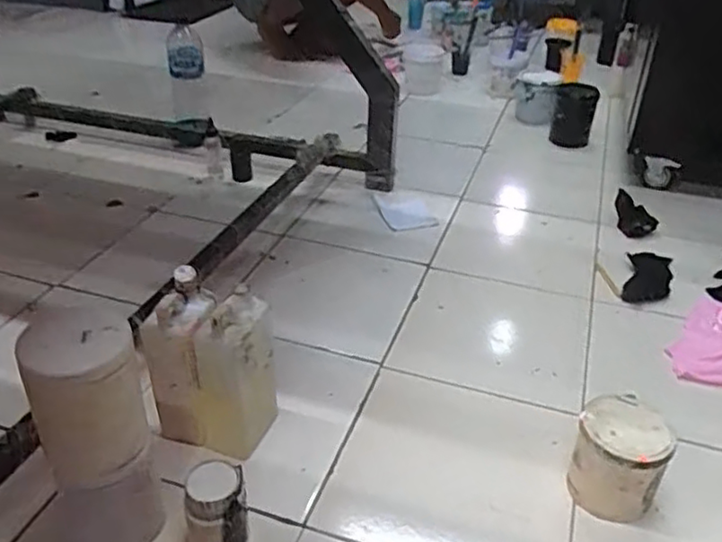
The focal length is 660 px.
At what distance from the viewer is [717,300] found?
1.231 meters

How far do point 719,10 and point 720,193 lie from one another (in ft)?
1.359

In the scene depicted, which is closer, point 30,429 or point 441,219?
point 30,429

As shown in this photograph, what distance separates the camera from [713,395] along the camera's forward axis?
100.4cm

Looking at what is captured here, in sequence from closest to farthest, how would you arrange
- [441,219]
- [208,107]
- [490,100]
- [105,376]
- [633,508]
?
[105,376]
[633,508]
[441,219]
[208,107]
[490,100]

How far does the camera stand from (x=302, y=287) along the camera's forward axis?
1.225 meters

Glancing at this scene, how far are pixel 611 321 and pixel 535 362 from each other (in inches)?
8.90

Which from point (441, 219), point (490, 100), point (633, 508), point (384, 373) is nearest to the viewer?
point (633, 508)

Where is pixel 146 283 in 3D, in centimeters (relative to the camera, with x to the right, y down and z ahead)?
(-42.6, 2.4, 131.6)

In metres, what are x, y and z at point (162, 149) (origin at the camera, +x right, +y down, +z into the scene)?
(-0.550, -0.338, 1.839)

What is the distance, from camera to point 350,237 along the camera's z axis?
1410 millimetres

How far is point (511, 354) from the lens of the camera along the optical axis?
1.066 metres

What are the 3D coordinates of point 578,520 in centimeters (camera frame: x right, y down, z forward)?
(26.2, 30.0, 79.6)

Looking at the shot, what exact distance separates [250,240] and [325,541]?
2.143ft

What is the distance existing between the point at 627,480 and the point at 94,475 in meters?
0.590

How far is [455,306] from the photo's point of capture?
1.198m

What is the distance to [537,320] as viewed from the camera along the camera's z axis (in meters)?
1.145

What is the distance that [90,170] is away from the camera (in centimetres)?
191.2

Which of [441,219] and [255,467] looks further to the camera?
[441,219]

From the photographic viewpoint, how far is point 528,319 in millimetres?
1146

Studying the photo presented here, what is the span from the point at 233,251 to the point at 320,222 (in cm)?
27.4

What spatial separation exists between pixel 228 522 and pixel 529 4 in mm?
2493

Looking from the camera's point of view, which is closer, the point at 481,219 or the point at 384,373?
the point at 384,373
